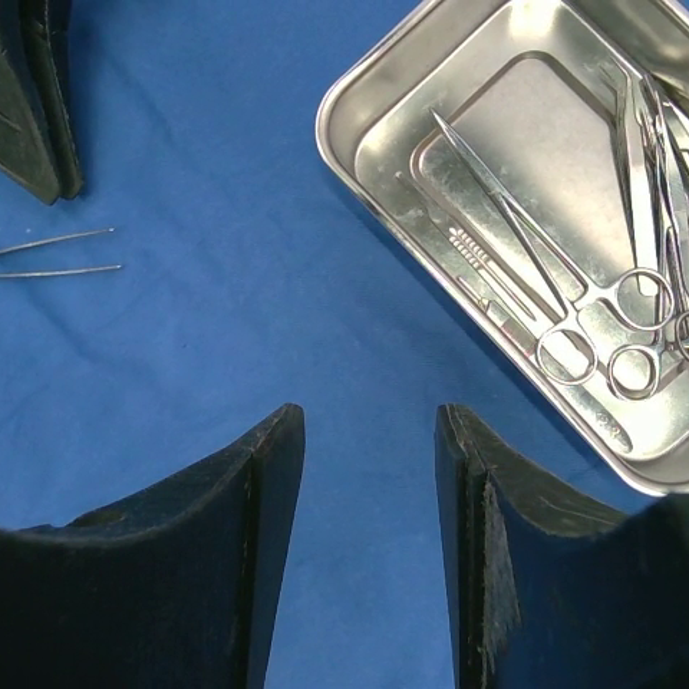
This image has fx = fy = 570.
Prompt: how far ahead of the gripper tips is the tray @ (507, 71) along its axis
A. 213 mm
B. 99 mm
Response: A

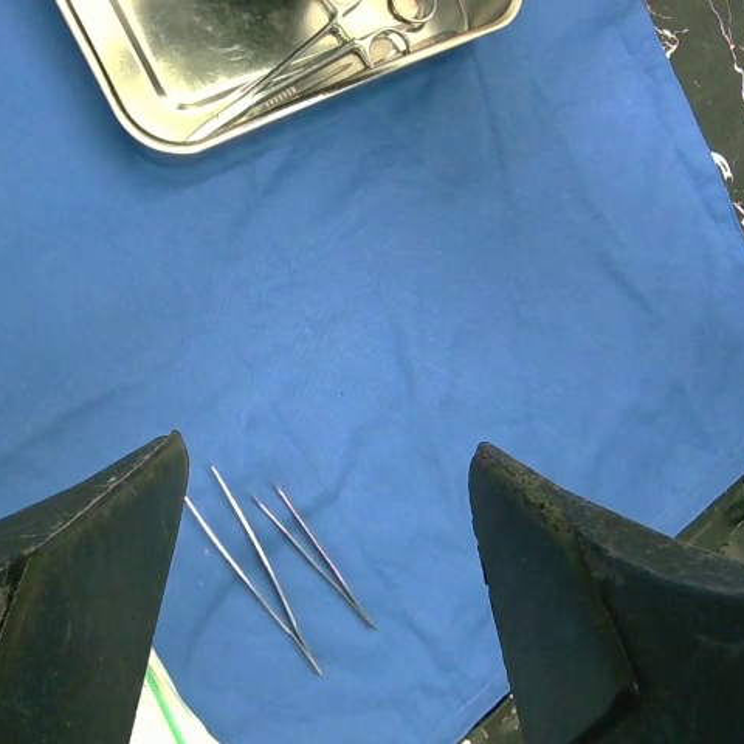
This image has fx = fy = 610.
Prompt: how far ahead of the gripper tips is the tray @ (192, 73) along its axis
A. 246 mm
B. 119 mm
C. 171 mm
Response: A

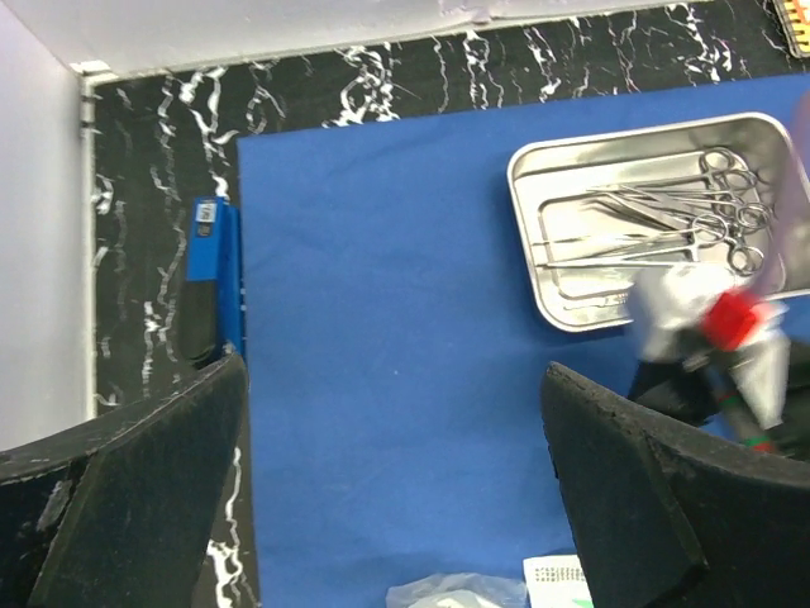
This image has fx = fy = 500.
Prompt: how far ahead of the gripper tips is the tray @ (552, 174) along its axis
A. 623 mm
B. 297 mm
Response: B

